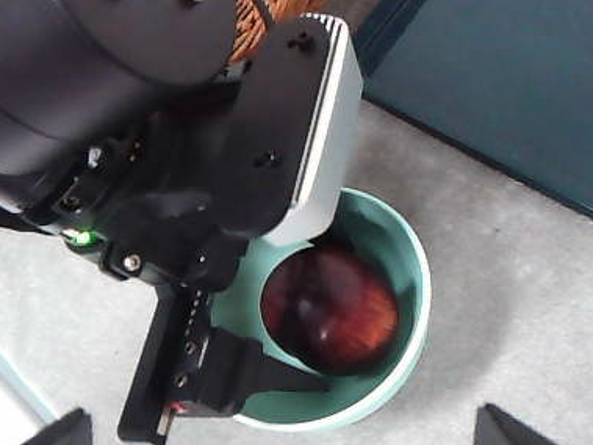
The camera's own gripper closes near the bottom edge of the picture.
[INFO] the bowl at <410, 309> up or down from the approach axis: down
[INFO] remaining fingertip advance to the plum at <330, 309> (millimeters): 173
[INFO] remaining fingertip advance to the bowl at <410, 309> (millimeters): 184
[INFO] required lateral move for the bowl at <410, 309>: right
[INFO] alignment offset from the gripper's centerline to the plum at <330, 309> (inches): 0.8 to the right, then 2.3 down
